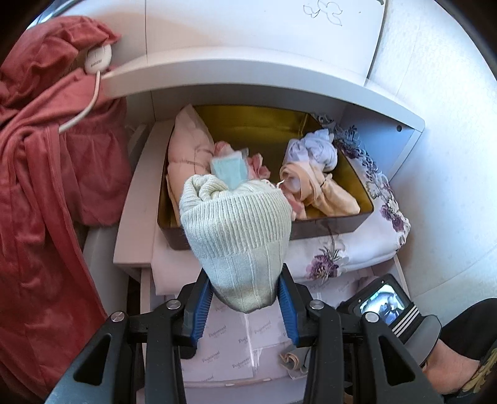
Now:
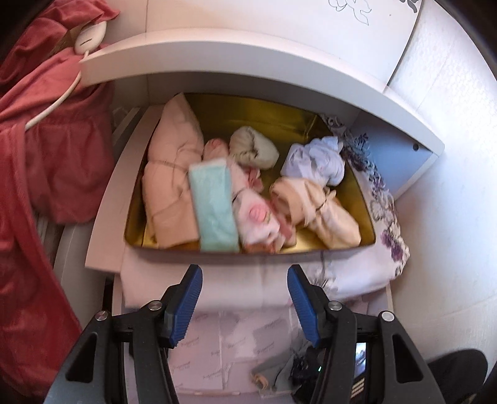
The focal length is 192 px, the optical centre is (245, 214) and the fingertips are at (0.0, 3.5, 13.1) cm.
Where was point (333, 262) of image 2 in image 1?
[340, 235]
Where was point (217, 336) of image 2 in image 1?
[243, 323]
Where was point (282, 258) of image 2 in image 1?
[295, 233]
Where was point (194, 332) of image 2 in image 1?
[221, 321]
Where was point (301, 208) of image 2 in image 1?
[309, 183]
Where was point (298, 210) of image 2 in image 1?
[307, 185]
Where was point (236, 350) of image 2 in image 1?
[263, 334]
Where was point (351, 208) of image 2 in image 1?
[349, 188]
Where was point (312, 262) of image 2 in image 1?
[322, 236]
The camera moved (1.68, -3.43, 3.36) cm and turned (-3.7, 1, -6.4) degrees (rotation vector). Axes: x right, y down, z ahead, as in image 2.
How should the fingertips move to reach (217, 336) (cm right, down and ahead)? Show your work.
Match in image 1: (243, 323)
Lens distortion: too large to triangulate
Depth ~ 25.6 cm
Right of the camera ~ -4.5 cm
Down from the camera ~ 19.4 cm
Offset = (right, down, depth) - fingertips = (-4.5, 19.4, 25.6) - (0.0, 3.5, 13.1) = (-4.5, 15.9, 12.5) cm
Between the fingers? no
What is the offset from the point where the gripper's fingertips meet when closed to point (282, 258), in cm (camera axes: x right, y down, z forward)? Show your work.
Match in image 1: (295, 233)
Lens distortion: small
With the camera's turn undone = (295, 233) rotated by (3.7, -1, 6.4) degrees = (289, 226)
Disparity in y = 226 - 258 = -32 px
Pixels from centre = 226 - 214 = 12 px
Depth = (focal length * move down - pixels from centre * move ahead) / disparity = (192 * (-3.43) - 12 * 3.36) / (-32) = (-658.56 - 40.32) / (-32) = -698.88 / (-32) = 21.8 cm
Right of the camera ~ 4.3 cm
Down from the camera ~ 5.2 cm
Offset = (right, down, depth) - fingertips = (4.3, 5.2, 21.8) - (0.0, 3.5, 13.1) = (4.3, 1.7, 8.7) cm
Between the fingers? no
